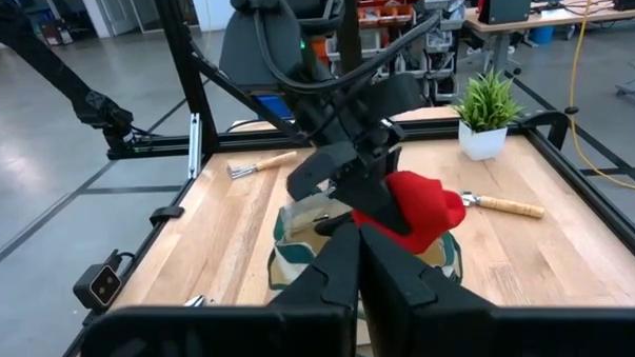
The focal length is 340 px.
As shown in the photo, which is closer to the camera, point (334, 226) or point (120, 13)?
point (334, 226)

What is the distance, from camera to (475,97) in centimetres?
62.8

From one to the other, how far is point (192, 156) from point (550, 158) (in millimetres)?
741

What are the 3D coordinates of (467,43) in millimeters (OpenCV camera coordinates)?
(1587, -1432, 3574)

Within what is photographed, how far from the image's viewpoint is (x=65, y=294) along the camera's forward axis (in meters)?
1.692

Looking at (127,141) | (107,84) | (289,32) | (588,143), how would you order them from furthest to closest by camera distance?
1. (107,84)
2. (588,143)
3. (127,141)
4. (289,32)

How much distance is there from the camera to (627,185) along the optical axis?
6.008ft

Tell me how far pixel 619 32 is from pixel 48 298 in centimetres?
613.9

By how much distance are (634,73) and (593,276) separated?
3.898m

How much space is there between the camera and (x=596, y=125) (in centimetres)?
242.2

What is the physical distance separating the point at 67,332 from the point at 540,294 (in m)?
1.833

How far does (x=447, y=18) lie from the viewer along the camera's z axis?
2.108m

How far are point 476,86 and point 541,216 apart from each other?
263 millimetres

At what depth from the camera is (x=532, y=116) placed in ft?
2.385

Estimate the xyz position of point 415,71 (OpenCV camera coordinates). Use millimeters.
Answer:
(678, -744, 2345)

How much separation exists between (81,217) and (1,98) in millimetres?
3823

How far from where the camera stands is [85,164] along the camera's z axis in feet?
9.377

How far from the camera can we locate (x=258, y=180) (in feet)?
2.358

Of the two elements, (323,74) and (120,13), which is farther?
(120,13)

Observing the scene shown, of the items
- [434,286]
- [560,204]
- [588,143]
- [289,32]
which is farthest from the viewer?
[588,143]

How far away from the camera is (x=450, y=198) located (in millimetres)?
300

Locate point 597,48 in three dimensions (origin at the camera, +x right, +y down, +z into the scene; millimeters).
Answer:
(3165, -1464, 3768)

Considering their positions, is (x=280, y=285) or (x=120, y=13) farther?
(x=120, y=13)
